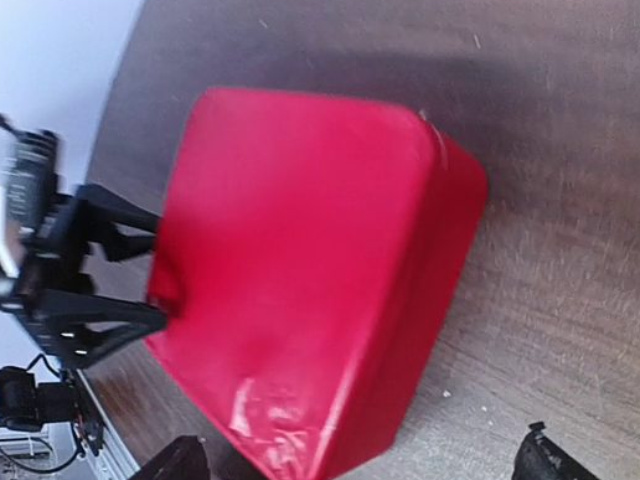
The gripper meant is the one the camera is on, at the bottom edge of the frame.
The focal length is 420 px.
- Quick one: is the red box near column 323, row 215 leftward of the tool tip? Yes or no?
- yes
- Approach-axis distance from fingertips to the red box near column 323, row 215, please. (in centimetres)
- 10.4 centimetres
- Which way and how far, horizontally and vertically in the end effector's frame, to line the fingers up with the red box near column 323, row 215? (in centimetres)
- 1.4 centimetres to the left, 2.4 centimetres up
